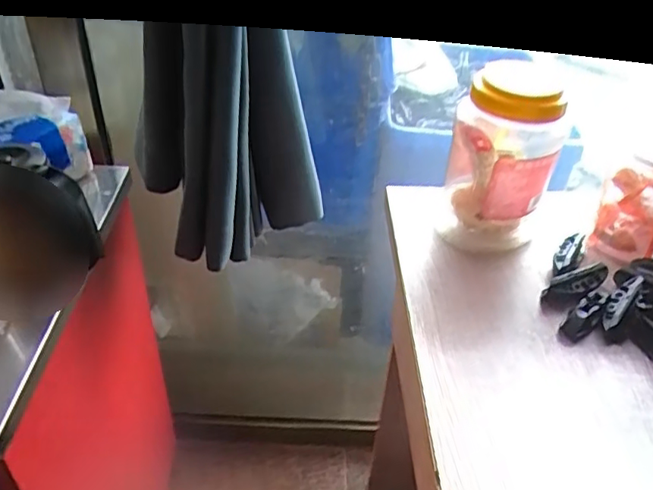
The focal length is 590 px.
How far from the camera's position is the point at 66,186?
60.8cm

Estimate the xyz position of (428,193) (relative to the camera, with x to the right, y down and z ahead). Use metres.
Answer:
(0.113, -0.057, 0.646)

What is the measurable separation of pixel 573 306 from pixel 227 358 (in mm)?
1078

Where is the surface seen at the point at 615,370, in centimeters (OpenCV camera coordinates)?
(23.6, 10.2, 47.2)

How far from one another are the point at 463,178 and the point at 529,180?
79 mm

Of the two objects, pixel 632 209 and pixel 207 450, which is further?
pixel 207 450

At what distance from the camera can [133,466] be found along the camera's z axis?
871mm

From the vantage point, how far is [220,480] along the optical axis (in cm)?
126.8

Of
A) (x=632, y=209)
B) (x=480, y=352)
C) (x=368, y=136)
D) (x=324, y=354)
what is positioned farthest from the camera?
(x=324, y=354)

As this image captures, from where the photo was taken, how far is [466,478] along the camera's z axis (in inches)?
15.60

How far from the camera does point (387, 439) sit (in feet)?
3.01

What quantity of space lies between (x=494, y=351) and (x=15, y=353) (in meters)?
0.45

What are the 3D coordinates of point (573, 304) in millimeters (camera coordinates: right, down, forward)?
(218, 53, 511)

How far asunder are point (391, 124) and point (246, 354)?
2.197 ft

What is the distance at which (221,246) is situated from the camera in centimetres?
68.8

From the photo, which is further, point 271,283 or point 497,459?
point 271,283

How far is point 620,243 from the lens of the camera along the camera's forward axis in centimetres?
57.5

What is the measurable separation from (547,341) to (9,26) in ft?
3.01

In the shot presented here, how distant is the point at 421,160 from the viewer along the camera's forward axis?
110.7 centimetres

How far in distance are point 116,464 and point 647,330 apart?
68.3cm

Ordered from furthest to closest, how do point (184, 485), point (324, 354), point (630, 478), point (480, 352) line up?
point (324, 354)
point (184, 485)
point (480, 352)
point (630, 478)

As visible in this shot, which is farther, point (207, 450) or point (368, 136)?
point (207, 450)

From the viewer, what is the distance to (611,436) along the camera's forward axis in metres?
0.42
